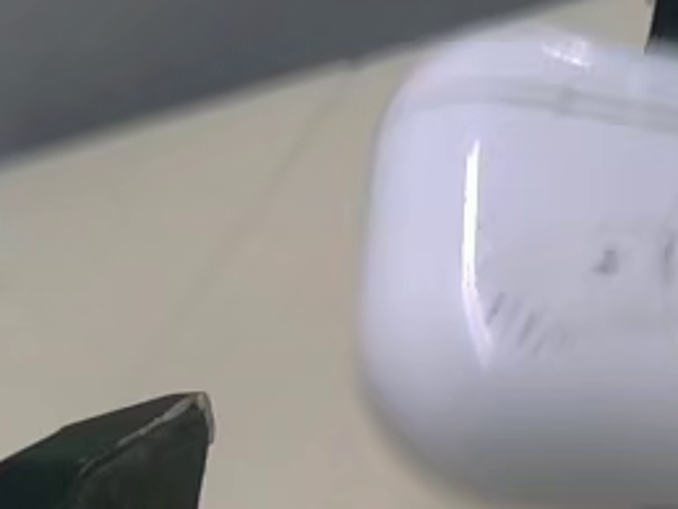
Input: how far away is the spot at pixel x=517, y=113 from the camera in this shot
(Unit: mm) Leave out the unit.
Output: 90
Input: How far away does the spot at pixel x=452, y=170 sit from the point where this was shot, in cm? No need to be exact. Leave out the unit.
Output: 9
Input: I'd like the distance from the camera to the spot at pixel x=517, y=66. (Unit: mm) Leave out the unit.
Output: 93
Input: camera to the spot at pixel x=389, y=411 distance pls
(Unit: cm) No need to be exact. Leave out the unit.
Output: 8
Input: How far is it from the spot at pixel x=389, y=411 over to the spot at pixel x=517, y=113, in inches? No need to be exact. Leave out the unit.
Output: 1
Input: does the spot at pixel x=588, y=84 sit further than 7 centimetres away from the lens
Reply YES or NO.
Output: YES
